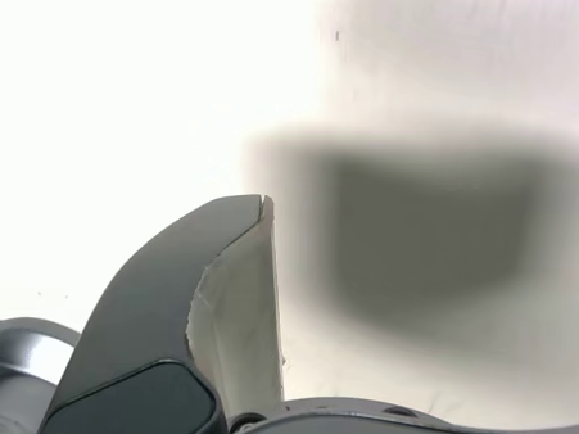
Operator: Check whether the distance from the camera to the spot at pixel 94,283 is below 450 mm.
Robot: yes
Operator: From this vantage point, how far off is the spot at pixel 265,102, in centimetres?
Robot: The camera is 20.4 cm from the spot at pixel 265,102.
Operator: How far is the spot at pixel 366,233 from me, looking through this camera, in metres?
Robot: Somewhere near 0.225 m.
